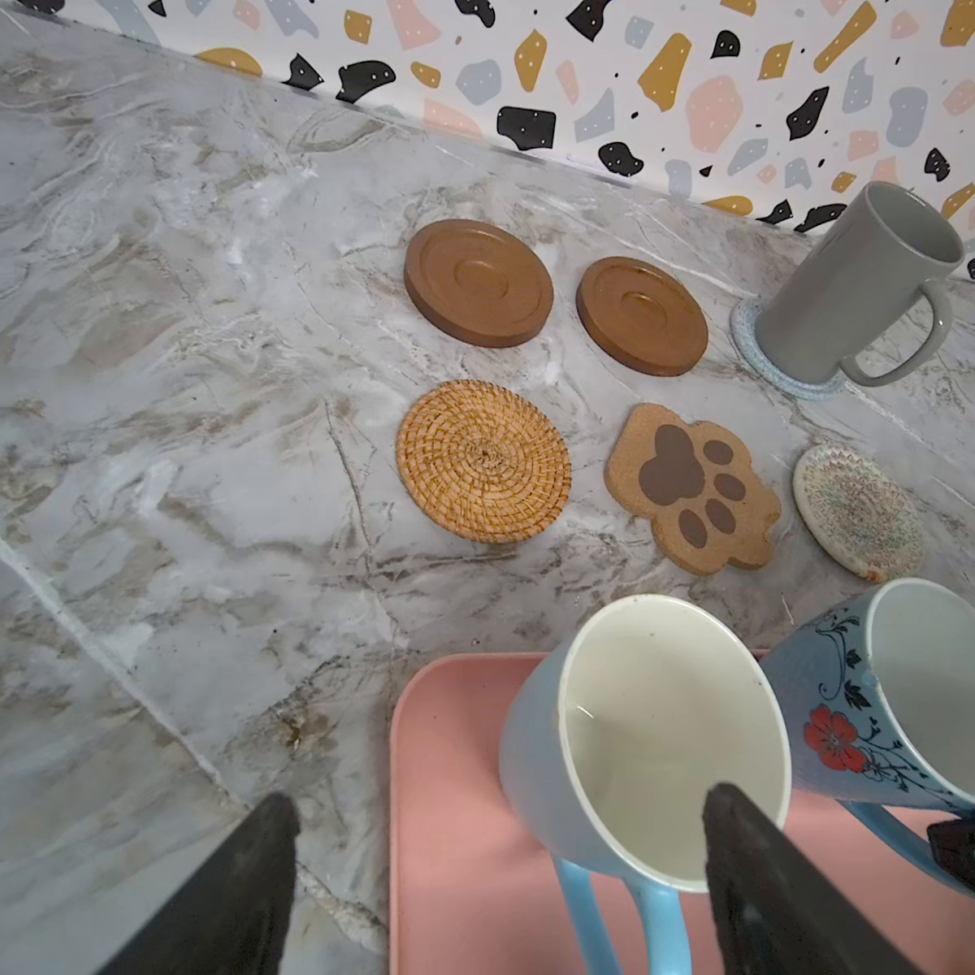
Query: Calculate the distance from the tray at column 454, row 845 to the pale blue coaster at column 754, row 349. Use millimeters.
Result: 406 millimeters
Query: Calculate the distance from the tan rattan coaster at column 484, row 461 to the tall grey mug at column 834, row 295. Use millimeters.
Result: 285 millimeters
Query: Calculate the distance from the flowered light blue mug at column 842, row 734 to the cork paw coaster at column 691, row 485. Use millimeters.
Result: 182 millimeters
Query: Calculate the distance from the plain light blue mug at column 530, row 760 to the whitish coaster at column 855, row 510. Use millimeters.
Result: 332 millimeters
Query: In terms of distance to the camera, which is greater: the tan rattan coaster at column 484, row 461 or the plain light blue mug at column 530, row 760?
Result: the tan rattan coaster
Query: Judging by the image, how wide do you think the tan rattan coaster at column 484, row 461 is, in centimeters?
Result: 11 centimeters
